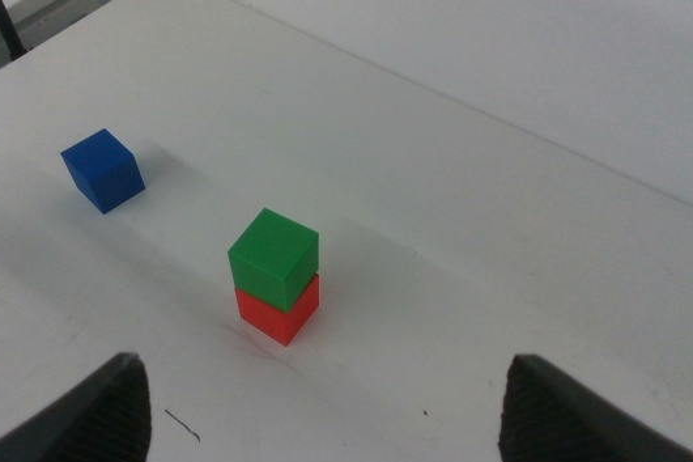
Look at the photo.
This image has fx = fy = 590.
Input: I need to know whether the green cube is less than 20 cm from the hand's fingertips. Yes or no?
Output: No.
